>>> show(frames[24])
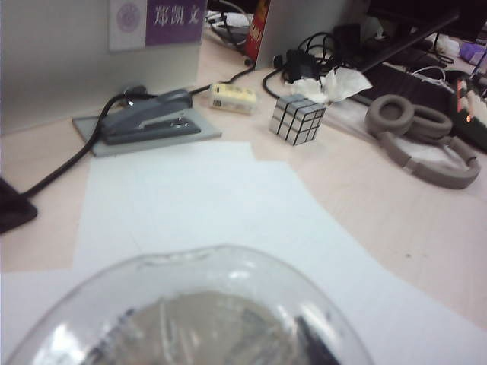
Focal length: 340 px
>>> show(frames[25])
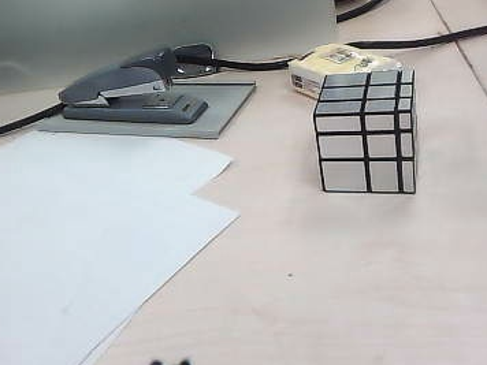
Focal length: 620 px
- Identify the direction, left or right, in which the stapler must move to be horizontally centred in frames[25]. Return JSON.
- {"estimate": "right"}
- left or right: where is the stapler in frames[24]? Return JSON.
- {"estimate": "left"}
